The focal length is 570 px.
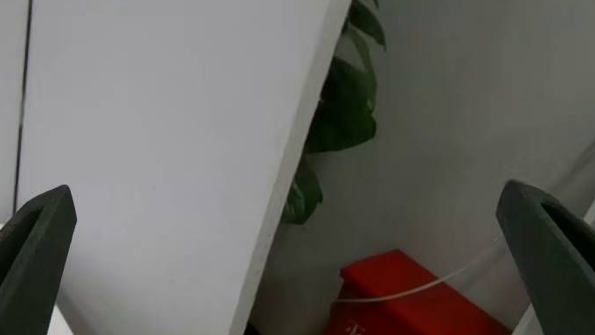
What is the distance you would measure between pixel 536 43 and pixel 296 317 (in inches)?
35.68

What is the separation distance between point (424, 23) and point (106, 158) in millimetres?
808

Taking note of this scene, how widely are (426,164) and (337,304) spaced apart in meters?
0.35

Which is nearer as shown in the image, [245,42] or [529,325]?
[245,42]

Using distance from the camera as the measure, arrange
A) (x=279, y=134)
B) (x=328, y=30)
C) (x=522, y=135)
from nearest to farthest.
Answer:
(x=328, y=30)
(x=279, y=134)
(x=522, y=135)

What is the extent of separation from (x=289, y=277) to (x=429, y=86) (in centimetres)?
65.3

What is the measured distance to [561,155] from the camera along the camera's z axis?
105.2cm

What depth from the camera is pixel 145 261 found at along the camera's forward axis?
617 mm

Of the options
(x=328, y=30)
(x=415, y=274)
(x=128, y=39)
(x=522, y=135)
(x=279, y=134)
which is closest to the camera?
(x=328, y=30)

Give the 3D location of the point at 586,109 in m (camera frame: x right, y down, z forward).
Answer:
(0.482, -0.093, 1.018)

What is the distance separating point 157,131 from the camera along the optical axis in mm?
568

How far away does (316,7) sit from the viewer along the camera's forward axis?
44.3cm

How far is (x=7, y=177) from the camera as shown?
0.74 meters

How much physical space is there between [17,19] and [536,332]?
912 mm

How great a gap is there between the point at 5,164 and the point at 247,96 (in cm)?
42.6

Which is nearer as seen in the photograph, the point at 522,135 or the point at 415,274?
the point at 522,135

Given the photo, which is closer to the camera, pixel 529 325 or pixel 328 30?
pixel 328 30

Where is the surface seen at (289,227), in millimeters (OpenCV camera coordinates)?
(-25, 167, 1555)

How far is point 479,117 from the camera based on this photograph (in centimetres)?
115.4

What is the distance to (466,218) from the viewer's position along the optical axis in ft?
3.90

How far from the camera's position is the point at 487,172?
45.29 inches

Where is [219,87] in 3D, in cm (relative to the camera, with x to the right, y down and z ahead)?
(-7.0, -6.9, 51.1)

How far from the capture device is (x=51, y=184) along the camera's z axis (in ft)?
2.30
